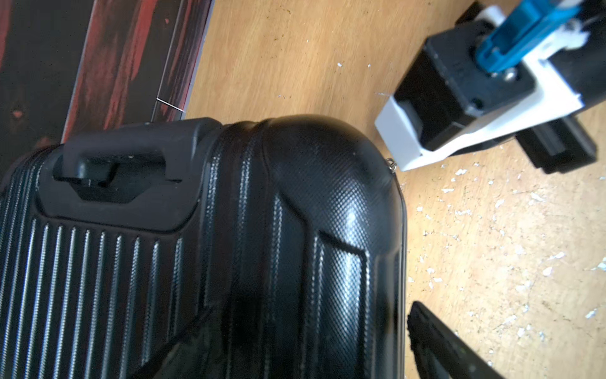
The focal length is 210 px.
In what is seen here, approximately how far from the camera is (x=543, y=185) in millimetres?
223

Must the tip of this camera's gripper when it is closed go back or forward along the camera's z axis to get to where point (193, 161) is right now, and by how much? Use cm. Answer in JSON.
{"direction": "forward", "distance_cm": 2.3}

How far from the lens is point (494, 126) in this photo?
0.09 metres

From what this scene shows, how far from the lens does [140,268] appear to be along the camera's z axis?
12.7cm

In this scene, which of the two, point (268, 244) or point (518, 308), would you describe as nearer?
point (268, 244)

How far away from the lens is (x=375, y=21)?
0.995 ft

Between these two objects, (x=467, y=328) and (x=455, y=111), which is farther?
(x=467, y=328)

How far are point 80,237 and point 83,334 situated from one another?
6.2cm

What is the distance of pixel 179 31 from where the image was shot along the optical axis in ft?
1.38

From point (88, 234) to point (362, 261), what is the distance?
0.19 meters

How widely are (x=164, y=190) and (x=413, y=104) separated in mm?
136

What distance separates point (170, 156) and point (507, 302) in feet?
1.11

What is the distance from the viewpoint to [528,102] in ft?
0.25

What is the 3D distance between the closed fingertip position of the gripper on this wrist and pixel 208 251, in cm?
5.6

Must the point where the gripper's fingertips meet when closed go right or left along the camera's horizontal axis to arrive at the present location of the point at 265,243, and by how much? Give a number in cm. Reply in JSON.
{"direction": "left", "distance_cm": 1.8}

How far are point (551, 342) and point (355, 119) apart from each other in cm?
30.9

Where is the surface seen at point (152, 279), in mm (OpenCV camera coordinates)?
(-89, 49, 123)

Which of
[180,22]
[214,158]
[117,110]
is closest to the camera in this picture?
[214,158]

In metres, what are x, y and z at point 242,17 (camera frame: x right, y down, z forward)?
(-0.119, -0.302, 0.396)

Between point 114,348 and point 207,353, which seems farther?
point 114,348

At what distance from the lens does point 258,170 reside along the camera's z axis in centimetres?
10.0

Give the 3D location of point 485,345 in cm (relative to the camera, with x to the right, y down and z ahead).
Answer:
(19.5, 15.9, 23.0)

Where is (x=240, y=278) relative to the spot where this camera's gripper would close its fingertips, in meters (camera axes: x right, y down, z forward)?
(-0.031, -0.012, 0.002)

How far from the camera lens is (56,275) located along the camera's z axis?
159mm

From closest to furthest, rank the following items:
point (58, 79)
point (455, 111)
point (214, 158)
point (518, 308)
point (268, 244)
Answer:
point (455, 111)
point (268, 244)
point (214, 158)
point (518, 308)
point (58, 79)

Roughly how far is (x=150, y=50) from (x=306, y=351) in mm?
512

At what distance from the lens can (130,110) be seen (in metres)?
0.39
